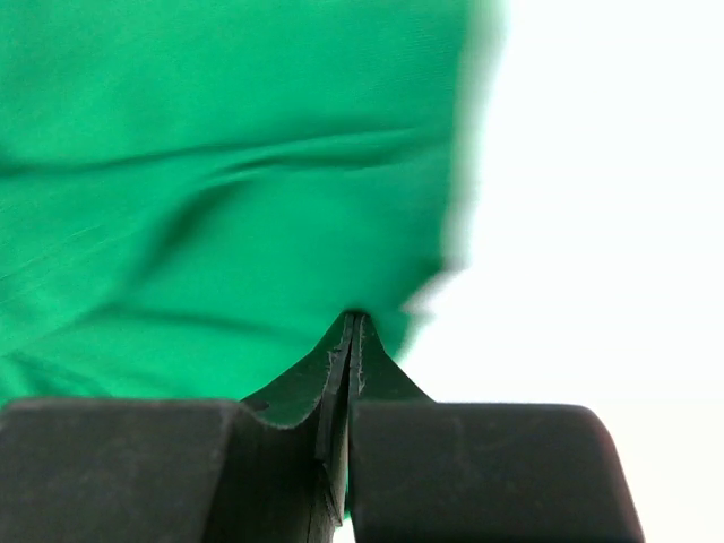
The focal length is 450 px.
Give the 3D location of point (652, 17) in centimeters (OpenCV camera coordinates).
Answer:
(7.3, -6.5, 11.4)

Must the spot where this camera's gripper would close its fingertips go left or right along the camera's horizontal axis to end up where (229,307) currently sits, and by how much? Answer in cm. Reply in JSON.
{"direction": "left", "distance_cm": 4.5}

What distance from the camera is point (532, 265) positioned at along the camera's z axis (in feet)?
0.500

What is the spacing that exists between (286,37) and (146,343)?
4.74 inches

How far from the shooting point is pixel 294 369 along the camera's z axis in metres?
0.096

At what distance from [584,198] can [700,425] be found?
0.126 m

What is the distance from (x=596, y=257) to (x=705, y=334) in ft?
0.190

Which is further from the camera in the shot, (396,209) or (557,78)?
(396,209)

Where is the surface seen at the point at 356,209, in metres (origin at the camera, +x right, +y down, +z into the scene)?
(-0.005, -0.019, 0.144)

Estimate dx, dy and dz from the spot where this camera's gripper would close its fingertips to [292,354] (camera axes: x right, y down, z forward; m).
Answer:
(-0.023, 0.012, 0.011)

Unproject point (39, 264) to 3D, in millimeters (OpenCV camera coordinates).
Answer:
(-120, -2, 158)

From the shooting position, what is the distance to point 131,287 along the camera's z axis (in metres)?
0.159

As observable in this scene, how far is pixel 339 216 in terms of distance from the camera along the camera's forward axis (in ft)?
0.476

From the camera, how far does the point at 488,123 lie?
5.08 inches

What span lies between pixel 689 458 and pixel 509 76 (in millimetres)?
192

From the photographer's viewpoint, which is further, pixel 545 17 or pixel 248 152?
pixel 248 152

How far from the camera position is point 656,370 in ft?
0.571

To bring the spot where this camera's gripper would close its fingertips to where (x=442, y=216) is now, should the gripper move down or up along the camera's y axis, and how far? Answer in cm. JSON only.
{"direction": "up", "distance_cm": 3.6}

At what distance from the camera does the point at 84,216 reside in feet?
0.495

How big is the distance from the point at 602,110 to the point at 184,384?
0.170 m

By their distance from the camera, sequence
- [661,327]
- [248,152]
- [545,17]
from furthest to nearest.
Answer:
1. [661,327]
2. [248,152]
3. [545,17]

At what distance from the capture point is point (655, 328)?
6.45 inches

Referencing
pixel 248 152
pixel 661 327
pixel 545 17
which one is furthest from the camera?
pixel 661 327

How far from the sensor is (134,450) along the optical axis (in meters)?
0.032

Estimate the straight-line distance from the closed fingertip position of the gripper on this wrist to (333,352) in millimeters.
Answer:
43

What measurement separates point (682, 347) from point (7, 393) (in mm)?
273

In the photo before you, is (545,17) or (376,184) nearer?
(545,17)
